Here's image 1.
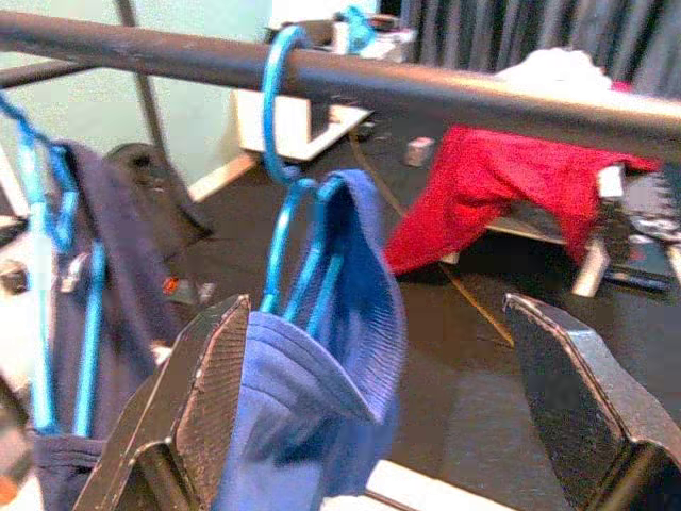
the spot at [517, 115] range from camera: 15.4cm
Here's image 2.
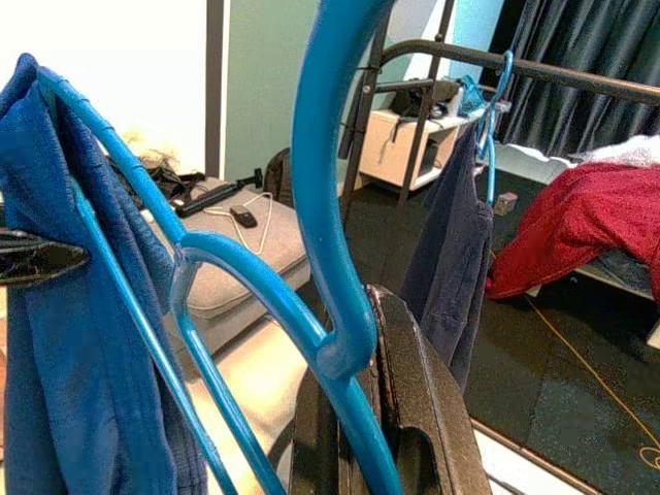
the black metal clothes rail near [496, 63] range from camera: 52.7cm
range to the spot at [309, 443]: 6.6cm
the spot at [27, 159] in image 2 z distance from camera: 16.5cm
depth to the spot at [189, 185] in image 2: 119.9cm
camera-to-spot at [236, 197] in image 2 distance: 123.6cm
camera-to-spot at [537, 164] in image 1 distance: 113.2cm
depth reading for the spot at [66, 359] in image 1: 25.7cm
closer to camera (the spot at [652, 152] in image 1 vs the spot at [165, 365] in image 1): The spot at [165, 365] in image 1
